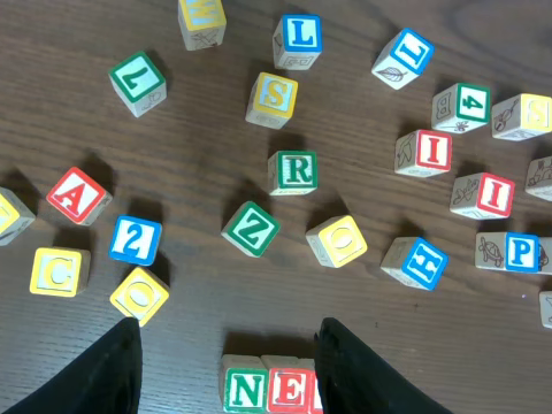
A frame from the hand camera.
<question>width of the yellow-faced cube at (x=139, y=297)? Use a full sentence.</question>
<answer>The span of the yellow-faced cube at (x=139, y=297) from edge to edge is 2.9 centimetres.</answer>
